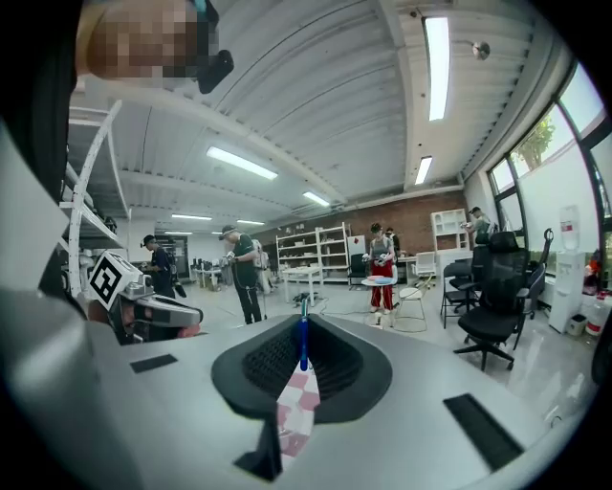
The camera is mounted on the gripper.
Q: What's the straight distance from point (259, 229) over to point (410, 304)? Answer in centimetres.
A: roughly 577.9 cm
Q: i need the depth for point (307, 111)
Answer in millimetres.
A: roughly 1463 mm
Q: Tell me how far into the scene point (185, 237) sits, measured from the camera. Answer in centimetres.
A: roughly 489.2 cm
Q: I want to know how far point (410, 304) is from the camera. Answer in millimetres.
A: roughly 2280 mm
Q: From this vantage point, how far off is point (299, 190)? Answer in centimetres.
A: roughly 400.4 cm
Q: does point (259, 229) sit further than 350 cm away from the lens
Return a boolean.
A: true
